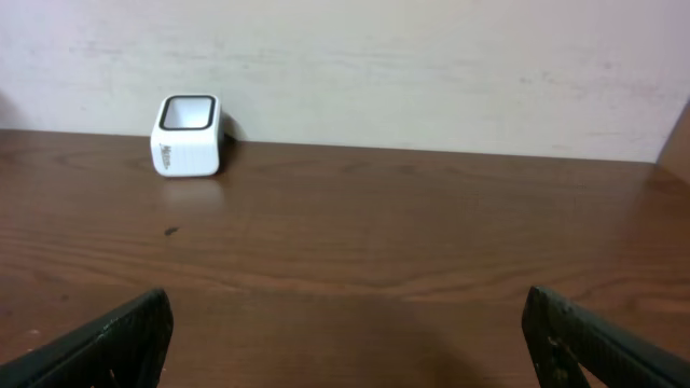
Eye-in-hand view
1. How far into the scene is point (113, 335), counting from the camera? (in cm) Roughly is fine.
About 7 cm.
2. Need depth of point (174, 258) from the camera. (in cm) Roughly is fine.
About 35 cm.
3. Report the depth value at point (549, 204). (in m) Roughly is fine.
About 0.47 m.
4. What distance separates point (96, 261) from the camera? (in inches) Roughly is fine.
About 13 in.
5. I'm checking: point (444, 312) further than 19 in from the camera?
No.
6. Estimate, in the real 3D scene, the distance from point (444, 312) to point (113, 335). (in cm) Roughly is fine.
About 29 cm.
